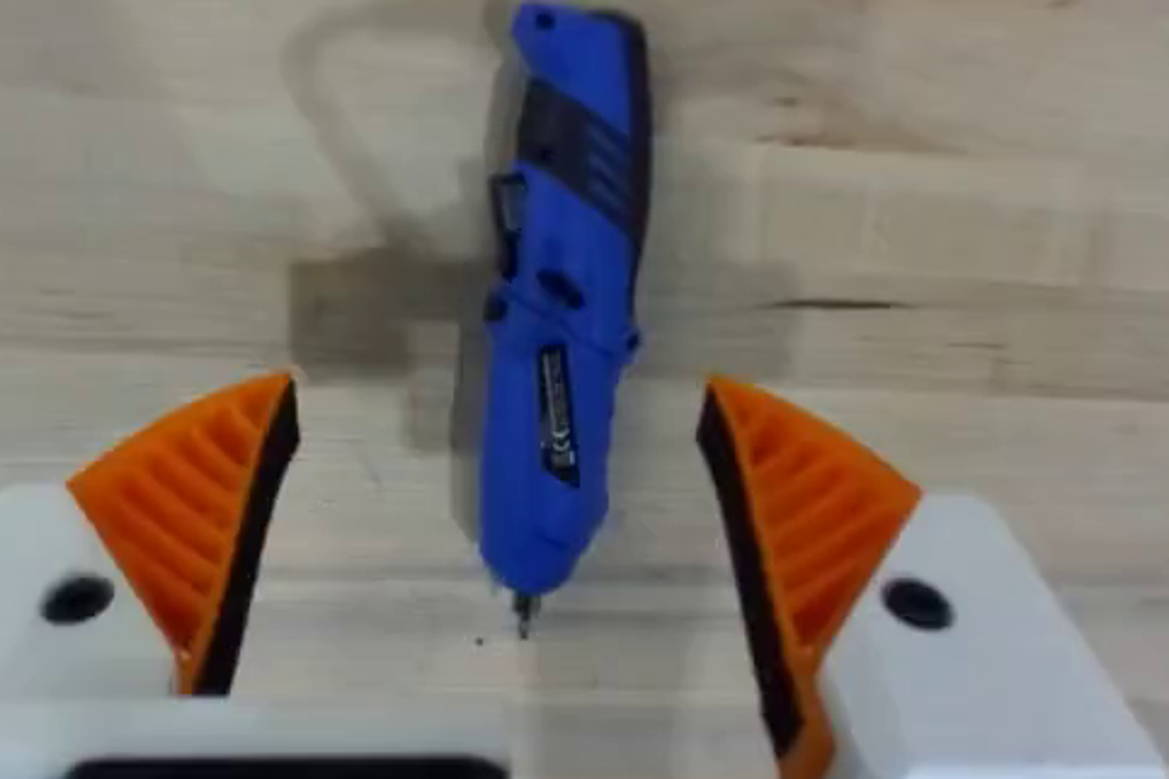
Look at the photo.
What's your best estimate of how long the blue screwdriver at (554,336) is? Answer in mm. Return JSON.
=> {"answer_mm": 196}
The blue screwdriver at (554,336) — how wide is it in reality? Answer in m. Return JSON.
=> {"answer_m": 0.050}
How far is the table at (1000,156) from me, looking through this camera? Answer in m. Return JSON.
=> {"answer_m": 0.330}
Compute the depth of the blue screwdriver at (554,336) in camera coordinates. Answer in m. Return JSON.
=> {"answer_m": 0.290}
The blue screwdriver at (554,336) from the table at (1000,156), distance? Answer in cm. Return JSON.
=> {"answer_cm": 18.7}
